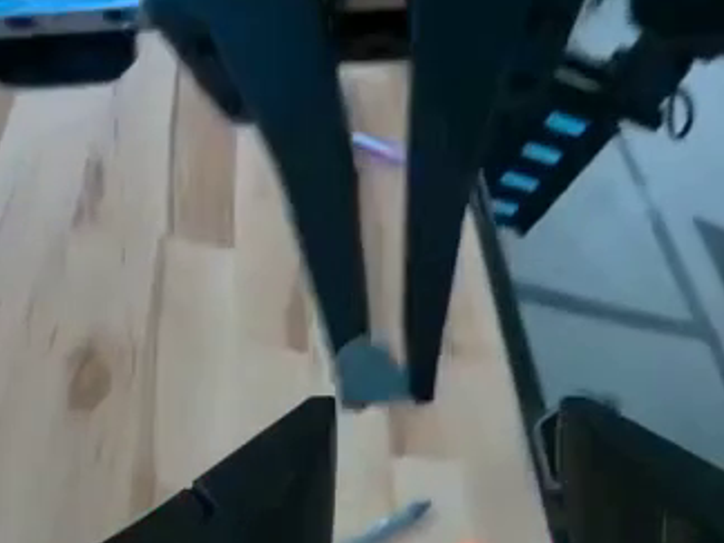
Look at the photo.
Camera distance of the point at x=398, y=117?
A) 0.98 metres B) 0.36 metres C) 1.62 metres D) 0.60 metres
D)
Is it the case that the point at x=175, y=347 is closer to the camera than the point at x=700, y=378?
A) Yes B) No
A)
Distance between the point at x=398, y=117 and the point at x=186, y=356 please
A) 0.73 metres B) 0.31 metres C) 0.47 metres
B)
what depth is the point at x=291, y=244 at
A) 0.93 metres B) 0.45 metres
B)
Estimate the camera's range to the point at x=521, y=418.
A) 0.44 metres B) 0.25 metres
A)
